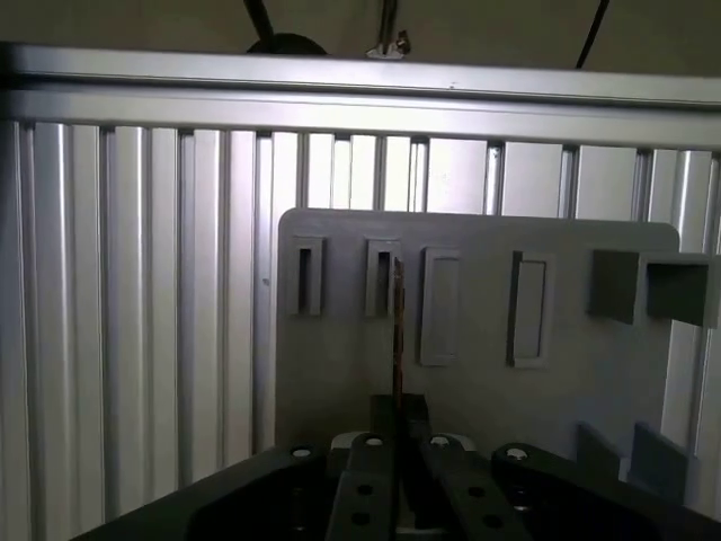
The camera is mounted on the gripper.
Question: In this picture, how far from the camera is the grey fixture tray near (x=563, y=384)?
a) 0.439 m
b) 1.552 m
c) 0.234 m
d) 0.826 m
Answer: c

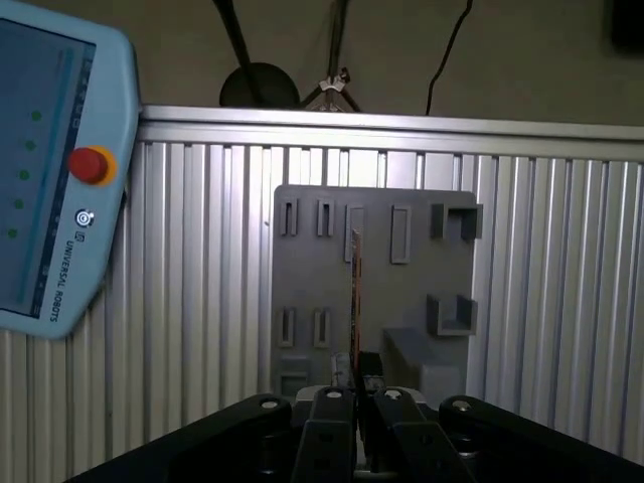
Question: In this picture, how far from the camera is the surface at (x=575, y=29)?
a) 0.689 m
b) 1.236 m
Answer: b

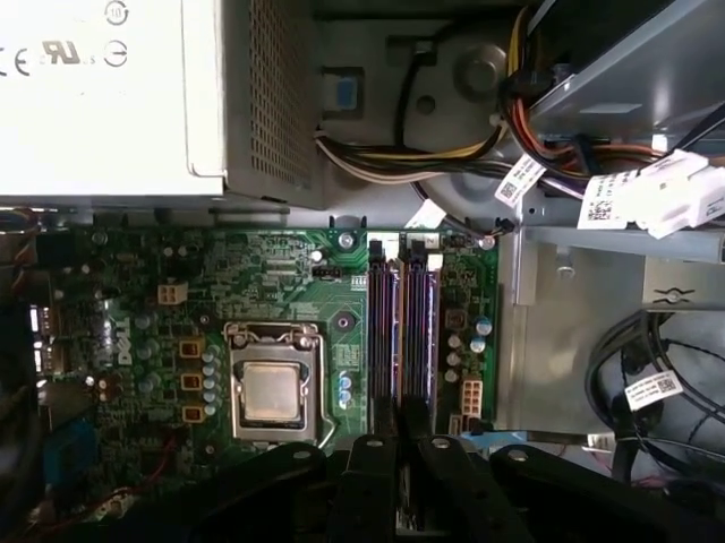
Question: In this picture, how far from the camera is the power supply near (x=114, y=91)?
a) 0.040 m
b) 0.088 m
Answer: b

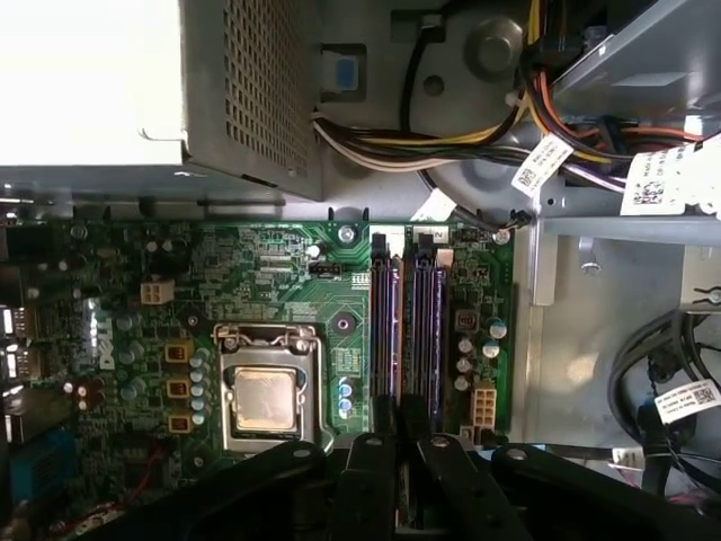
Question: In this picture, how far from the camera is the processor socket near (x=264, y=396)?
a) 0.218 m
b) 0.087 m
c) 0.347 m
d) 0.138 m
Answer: a

